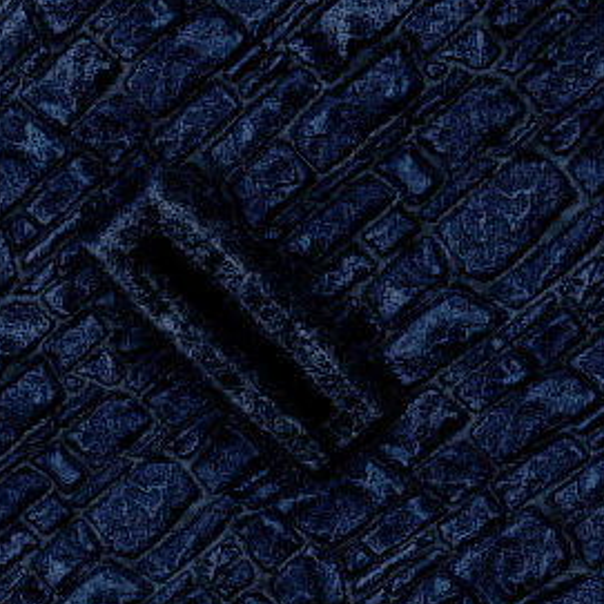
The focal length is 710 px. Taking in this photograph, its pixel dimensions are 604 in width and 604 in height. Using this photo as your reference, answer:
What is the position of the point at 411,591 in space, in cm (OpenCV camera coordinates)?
(77, 216, 615)

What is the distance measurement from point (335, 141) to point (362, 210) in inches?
20.8

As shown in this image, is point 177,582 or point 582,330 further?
point 177,582

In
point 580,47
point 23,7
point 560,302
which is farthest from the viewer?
point 560,302

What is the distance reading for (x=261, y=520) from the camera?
590 centimetres

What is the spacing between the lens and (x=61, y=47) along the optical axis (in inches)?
183

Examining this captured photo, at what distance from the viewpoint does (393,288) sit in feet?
17.5

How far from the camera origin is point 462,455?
578 centimetres

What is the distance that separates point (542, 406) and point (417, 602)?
6.04 ft

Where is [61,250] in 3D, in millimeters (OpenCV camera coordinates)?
(-1805, -384, 5123)

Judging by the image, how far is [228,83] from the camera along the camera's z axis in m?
4.79

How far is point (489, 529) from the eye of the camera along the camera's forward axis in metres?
5.99

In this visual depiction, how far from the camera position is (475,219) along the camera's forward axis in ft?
17.1

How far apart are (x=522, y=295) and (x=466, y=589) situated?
2359 millimetres

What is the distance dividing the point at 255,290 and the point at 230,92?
4.59ft

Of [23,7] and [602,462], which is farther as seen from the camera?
[602,462]

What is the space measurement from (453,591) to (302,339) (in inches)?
95.0

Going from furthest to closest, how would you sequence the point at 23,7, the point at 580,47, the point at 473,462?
the point at 473,462 → the point at 580,47 → the point at 23,7

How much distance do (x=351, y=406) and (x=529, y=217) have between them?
5.94ft

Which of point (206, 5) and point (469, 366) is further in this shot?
point (469, 366)

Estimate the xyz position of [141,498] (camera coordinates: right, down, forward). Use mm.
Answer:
(-1300, 1507, 5809)

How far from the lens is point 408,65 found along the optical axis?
4.82m

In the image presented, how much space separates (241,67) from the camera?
4.76 m
